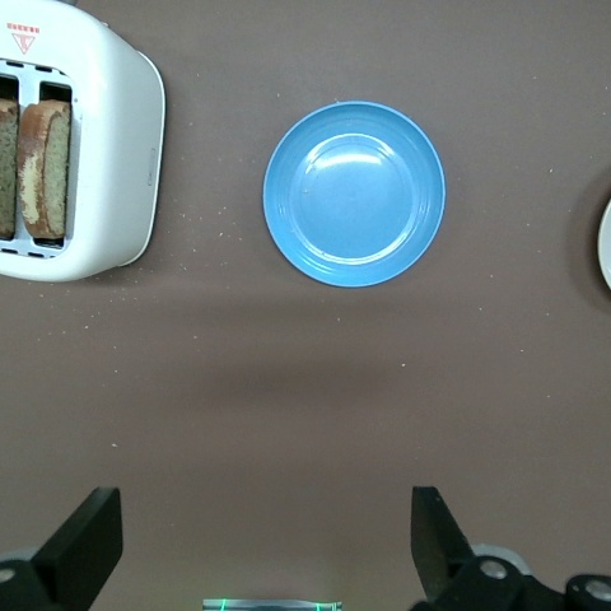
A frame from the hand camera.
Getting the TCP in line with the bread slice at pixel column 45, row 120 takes 174 millimeters left and 183 millimeters up.
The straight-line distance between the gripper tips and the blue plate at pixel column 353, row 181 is 443 millimeters.
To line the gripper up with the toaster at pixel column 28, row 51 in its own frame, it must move 241 millimeters up.
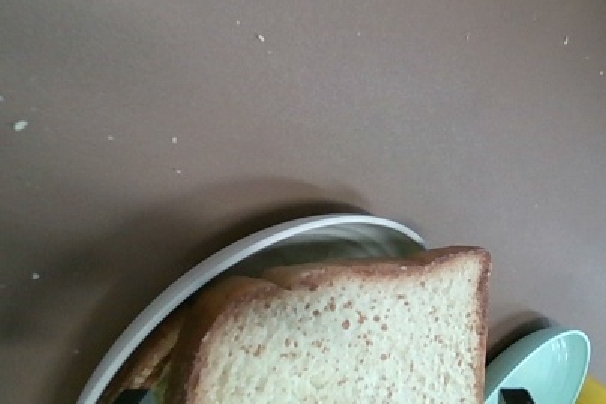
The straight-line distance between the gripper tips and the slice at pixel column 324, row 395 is 53 millimeters.
